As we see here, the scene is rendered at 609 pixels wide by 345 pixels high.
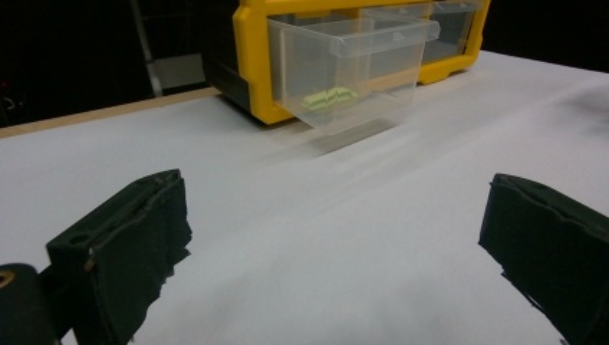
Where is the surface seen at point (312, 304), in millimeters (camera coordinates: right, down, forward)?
(4, 67, 160)

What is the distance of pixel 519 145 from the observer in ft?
0.97

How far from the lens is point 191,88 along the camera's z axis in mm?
1626

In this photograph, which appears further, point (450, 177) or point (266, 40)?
point (266, 40)

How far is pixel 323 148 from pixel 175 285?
6.85 inches

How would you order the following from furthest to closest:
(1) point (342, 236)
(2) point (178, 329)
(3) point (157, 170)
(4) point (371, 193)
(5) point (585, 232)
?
1. (3) point (157, 170)
2. (4) point (371, 193)
3. (1) point (342, 236)
4. (2) point (178, 329)
5. (5) point (585, 232)

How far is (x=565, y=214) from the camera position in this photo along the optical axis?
0.222 ft

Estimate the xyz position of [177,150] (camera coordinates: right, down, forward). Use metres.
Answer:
(-0.120, -0.021, 0.294)

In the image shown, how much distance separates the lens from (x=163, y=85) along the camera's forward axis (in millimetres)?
1543

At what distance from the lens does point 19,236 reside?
201mm

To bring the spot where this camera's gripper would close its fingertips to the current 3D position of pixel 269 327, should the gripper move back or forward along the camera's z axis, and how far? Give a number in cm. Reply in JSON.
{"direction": "forward", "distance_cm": 3.6}

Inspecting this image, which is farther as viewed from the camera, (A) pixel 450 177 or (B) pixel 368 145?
(B) pixel 368 145

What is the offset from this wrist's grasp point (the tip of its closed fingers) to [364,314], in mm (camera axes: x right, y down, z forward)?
(20, 63, 41)

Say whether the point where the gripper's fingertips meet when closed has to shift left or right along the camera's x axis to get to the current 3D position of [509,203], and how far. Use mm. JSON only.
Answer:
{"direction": "right", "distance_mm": 44}

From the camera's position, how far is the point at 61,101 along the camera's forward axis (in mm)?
1323

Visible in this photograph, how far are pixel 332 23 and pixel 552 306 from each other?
0.28 m

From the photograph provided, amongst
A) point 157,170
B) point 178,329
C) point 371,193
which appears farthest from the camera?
point 157,170

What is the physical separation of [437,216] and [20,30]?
1.60m

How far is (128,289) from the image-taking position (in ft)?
0.21

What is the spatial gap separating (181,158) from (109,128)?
0.12 m

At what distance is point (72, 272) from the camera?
56 millimetres

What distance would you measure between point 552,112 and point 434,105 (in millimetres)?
132

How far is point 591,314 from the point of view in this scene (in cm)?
6.3

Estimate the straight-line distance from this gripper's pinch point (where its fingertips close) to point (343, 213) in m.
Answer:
0.11

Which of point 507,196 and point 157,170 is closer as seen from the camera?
point 507,196

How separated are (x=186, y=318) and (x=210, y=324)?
1.3 centimetres

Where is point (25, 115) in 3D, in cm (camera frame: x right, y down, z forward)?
(-114.2, -23.3, 126.5)
